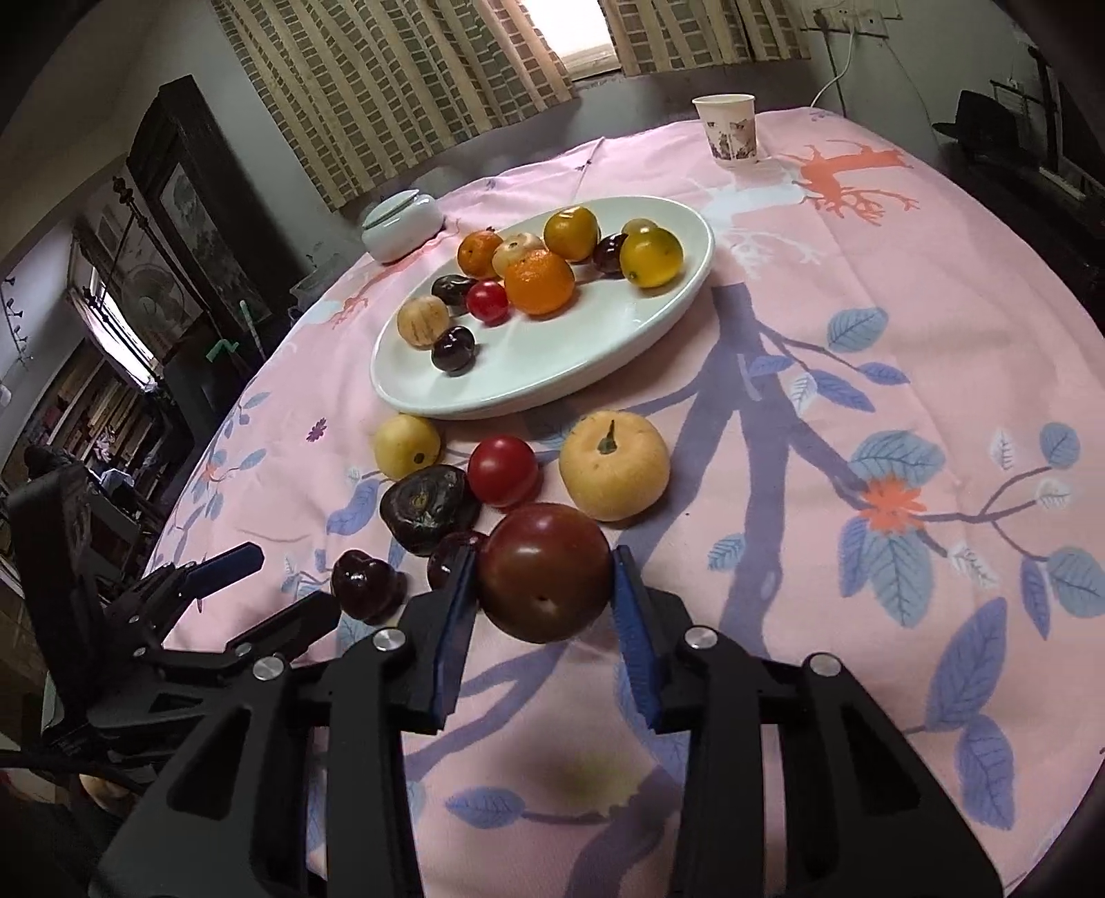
Input: If this photo were mirrored left to right, would the paper cup end up on the left half?
Output: Yes
Input: If I pad the canvas so the paper cup ends up centred, which side needs the extra padding, right or left?
Output: Right
Input: Does the paper cup fail to be farther from the lens than the pale yellow fruit at (615,465)?
Output: No
Input: Scanning the photo bottom row first and moving up, which gets encountered earlier, the paper cup or the pale yellow fruit at (615,465)?
Output: The pale yellow fruit
Input: With only the camera's flash as light, would the pale yellow fruit at (615,465) receive more flash light than the paper cup?
Output: Yes
Input: If you crop this photo a little at a time from the bottom edge, which of the pale yellow fruit at (615,465) or the paper cup gets cut off first?
Output: The pale yellow fruit
